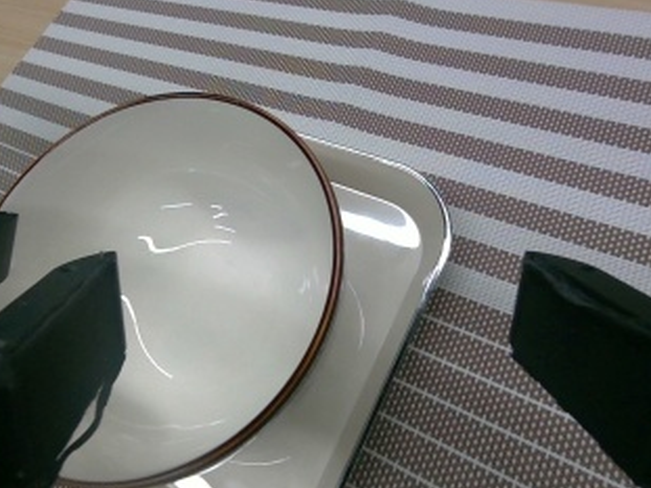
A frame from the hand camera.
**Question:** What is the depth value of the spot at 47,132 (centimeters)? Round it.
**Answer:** 24

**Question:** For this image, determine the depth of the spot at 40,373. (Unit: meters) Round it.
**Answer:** 0.06

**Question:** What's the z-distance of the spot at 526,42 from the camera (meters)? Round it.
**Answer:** 0.21

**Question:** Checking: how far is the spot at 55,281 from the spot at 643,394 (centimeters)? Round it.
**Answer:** 9

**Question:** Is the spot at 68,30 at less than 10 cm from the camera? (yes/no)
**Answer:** no

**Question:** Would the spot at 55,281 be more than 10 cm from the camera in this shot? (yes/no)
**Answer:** no

